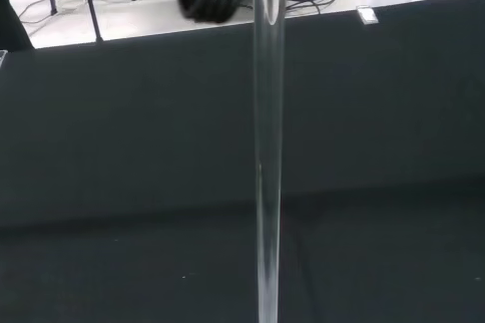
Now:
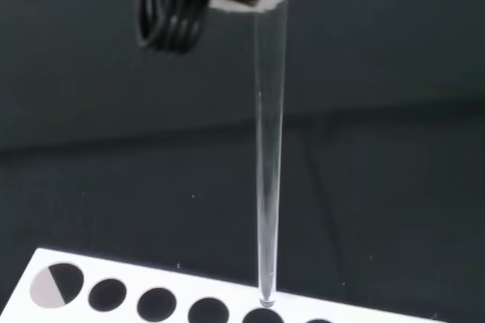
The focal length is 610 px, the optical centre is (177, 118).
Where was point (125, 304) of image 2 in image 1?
out of view
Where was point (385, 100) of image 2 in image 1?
[370, 181]
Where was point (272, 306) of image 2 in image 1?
out of view
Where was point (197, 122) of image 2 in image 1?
[189, 201]
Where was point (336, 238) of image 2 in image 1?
[322, 322]
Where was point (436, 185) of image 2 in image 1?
[419, 268]
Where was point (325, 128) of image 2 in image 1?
[312, 209]
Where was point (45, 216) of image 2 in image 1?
[40, 297]
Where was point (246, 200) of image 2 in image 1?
[235, 282]
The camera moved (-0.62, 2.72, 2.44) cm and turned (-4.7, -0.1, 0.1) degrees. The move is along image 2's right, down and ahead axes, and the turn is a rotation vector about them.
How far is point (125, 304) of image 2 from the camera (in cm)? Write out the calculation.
Match in image 1: out of view, so can't triangulate
Depth ≈ 33.0 cm
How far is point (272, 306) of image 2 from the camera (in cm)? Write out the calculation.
Match in image 1: out of view, so can't triangulate
Depth ≈ 31.9 cm
